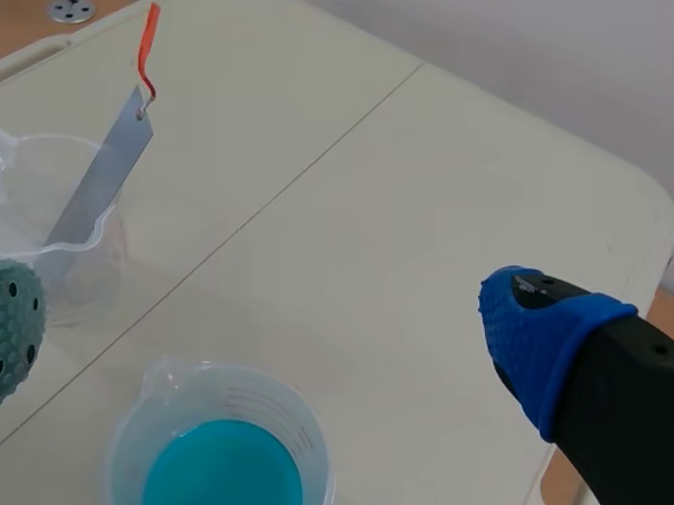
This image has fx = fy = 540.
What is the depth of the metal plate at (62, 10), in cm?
86.6
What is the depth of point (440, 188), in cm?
44.3
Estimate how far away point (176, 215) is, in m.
0.401
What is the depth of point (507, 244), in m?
0.417
